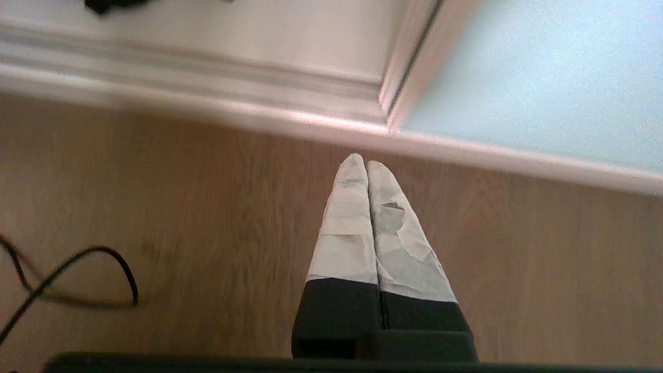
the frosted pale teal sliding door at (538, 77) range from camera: 34.6 cm
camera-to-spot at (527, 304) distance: 63.5 cm
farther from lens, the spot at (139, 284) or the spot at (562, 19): the spot at (139, 284)
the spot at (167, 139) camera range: 65.0 cm
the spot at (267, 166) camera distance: 65.1 cm
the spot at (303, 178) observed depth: 65.2 cm
